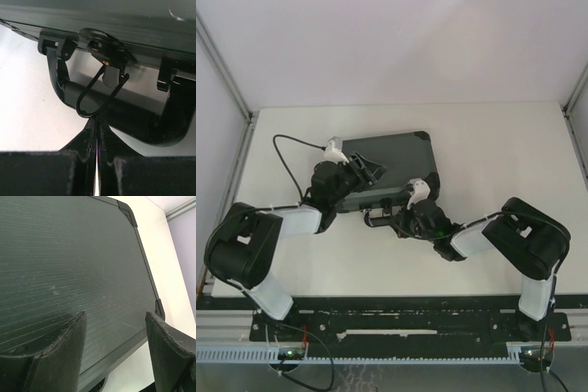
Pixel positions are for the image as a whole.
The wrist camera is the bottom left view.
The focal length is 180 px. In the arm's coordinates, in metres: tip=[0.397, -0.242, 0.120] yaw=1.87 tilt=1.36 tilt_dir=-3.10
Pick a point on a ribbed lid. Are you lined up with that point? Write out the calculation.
Ribbed lid: at (45, 257)
Spot straight below the gripper: (86, 321)
Gap right in the picture ≈ -0.050 m
Gap up in the picture ≈ 0.050 m
Picture right, in the arm's axes = (cos(yaw), sin(yaw)) = (cos(1.87), sin(1.87)) = (-0.295, 0.956)
Picture up, in the arm's axes = (-sin(yaw), cos(yaw)) = (-0.956, -0.295)
Move = gap right · picture right + gap up · picture up = -0.050 · (-0.295, 0.956) + 0.050 · (-0.956, -0.295) = (-0.033, -0.063) m
Target = tip + move = (0.397, -0.242) + (-0.033, -0.063) = (0.364, -0.305) m
Length of the move = √((-0.033)² + (-0.063)²) = 0.071 m
Lined up (within 0.02 m)? 0.071 ≥ 0.02, so no
